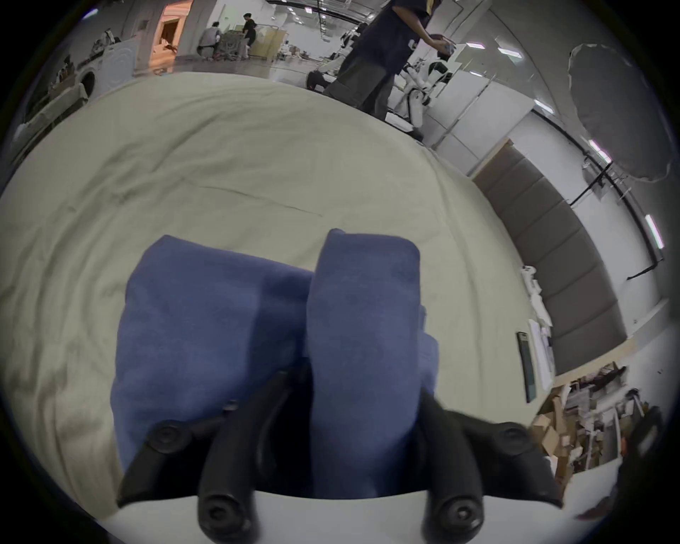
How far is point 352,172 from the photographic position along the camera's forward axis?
297mm

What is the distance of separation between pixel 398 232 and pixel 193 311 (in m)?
0.245

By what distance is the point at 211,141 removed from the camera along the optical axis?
0.201 m

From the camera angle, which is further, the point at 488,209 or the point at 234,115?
the point at 488,209

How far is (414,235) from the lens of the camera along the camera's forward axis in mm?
276

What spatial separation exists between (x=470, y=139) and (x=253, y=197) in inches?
127.22

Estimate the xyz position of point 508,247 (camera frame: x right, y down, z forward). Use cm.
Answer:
(65.6, -9.8, 60.1)

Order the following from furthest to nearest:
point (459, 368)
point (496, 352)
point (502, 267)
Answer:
1. point (502, 267)
2. point (496, 352)
3. point (459, 368)

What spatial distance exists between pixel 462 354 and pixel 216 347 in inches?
9.93

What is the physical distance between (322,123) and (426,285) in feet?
1.369

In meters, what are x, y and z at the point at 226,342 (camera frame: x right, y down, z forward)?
(-0.066, 0.041, 0.101)

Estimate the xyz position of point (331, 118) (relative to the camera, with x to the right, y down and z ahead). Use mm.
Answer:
(-24, -413, 436)

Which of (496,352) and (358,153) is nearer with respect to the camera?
(496,352)

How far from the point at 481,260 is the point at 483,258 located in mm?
21

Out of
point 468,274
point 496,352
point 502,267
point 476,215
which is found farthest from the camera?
point 476,215

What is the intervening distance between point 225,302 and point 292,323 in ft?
0.143

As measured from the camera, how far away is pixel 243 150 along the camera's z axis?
215 mm

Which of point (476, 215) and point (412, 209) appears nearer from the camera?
point (412, 209)

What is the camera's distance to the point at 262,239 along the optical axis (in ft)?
0.535

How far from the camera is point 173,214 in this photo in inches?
5.26

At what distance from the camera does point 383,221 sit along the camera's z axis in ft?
0.845

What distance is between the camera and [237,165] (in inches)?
7.74

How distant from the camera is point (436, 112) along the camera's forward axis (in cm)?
264.4
